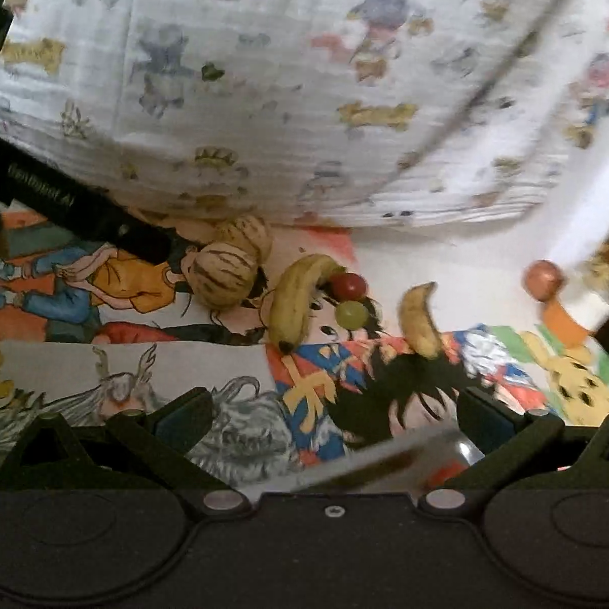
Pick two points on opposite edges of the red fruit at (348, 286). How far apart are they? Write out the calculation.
Actual size ≈ 3.4 cm
Endpoints: (330, 288), (367, 285)
Size in pixels = √((367 - 330)² + (288 - 285)²) = 37 px
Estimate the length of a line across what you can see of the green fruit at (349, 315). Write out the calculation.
Actual size ≈ 2.8 cm
Endpoints: (335, 319), (367, 311)
Size in pixels = √((367 - 335)² + (319 - 311)²) = 33 px
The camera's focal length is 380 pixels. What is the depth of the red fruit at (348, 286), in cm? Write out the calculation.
Distance = focal length × actual size / size in pixels = 380 × 3.4 / 37 = 34.9 cm
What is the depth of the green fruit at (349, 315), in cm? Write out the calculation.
Distance = focal length × actual size / size in pixels = 380 × 2.8 / 33 = 32.2 cm
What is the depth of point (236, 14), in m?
0.21
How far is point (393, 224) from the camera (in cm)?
40.2
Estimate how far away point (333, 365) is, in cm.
29.4
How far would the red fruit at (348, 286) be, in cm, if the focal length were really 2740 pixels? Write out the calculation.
Distance = focal length × actual size / size in pixels = 2740 × 3.4 / 37 = 251.8 cm
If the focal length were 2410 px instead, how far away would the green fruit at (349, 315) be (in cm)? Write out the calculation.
Distance = focal length × actual size / size in pixels = 2410 × 2.8 / 33 = 204.5 cm
